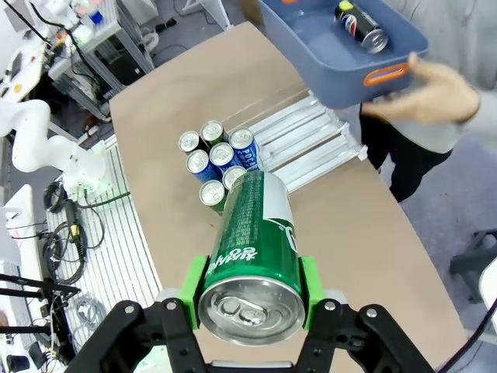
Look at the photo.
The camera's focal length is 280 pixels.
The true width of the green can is 4 cm.
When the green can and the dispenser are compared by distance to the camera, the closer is the green can.
